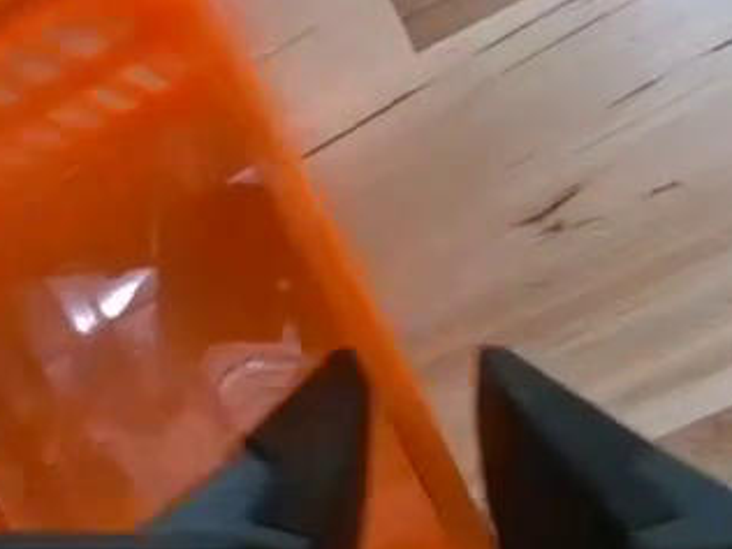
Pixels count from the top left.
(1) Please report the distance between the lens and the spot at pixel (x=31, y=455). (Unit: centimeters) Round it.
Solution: Its depth is about 16 cm.
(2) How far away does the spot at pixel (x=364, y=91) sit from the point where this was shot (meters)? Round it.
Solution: 0.14 m.
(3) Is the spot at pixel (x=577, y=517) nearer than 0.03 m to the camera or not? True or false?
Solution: False.
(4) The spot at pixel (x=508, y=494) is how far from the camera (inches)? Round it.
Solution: 3 in, roughly.
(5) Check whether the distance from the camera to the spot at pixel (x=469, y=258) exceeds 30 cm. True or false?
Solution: False.
